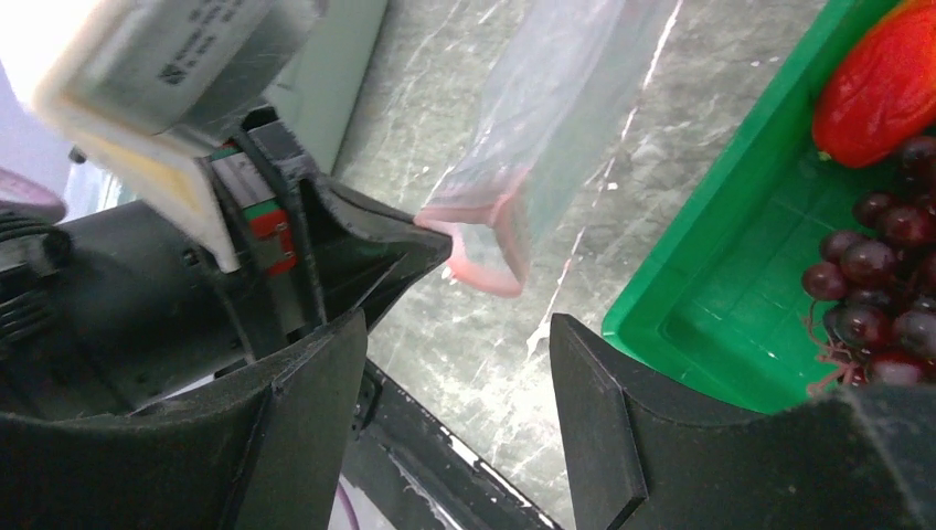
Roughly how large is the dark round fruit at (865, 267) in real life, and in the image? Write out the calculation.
True span: about 2.0 cm
Edges: (858, 282), (879, 242)
Apparent span = sqrt((879 - 858)^2 + (282 - 242)^2) = 45 px
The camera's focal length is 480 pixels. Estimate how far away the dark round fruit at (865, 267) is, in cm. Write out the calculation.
Depth = focal length * true span / apparent span = 480 * 2.0 / 45 = 21.3 cm
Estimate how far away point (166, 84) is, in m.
0.078
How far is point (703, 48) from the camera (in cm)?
34.0
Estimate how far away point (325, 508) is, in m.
0.110
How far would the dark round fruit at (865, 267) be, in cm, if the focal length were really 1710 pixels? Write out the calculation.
Depth = focal length * true span / apparent span = 1710 * 2.0 / 45 = 76.0 cm
